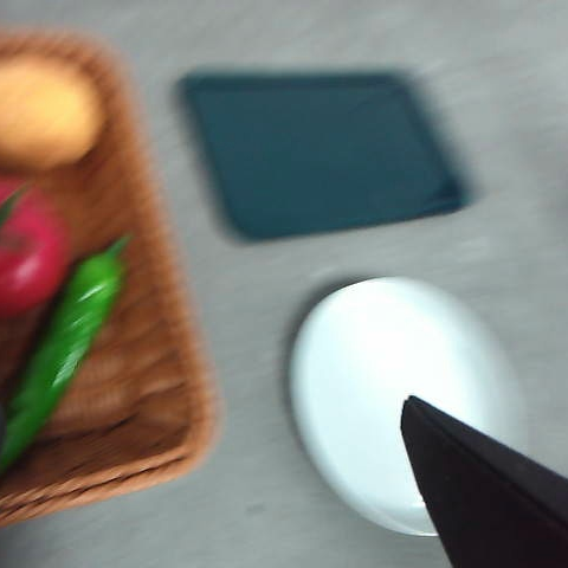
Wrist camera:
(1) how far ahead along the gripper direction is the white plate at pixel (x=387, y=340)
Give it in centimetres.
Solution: 28.1cm
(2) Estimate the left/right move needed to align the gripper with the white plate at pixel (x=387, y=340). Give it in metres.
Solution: right 0.144m
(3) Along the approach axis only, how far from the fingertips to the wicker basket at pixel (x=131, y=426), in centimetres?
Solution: 17.1cm
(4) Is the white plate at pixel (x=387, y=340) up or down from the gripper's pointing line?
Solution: down
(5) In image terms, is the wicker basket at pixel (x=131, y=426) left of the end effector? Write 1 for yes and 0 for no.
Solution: 1
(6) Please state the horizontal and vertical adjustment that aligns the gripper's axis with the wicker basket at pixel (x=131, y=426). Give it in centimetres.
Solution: left 4.6cm, then down 12.5cm
